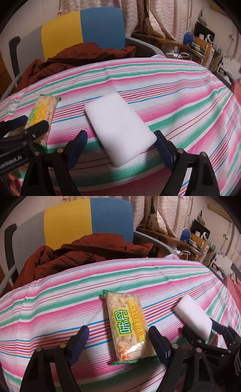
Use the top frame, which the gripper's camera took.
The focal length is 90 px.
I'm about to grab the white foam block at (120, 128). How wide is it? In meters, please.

about 0.056 m

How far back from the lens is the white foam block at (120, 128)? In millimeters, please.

about 104 mm

